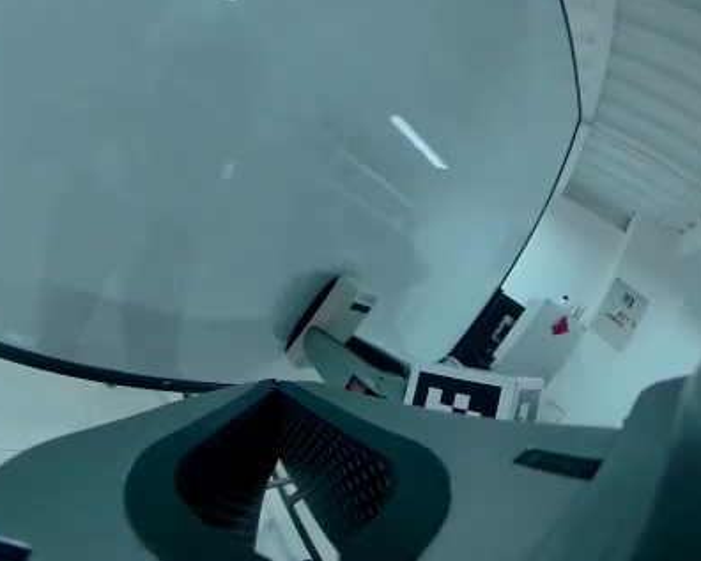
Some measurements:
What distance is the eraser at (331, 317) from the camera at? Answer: Roughly 27.9 cm from the viewpoint.
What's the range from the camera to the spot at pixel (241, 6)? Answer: Close to 10.5 cm.
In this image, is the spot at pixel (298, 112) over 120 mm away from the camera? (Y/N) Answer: Y
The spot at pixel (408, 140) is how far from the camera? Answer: I'd estimate 24.9 cm.
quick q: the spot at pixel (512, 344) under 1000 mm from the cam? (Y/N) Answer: N
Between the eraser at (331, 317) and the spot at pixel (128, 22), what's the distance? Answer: 29.4 cm
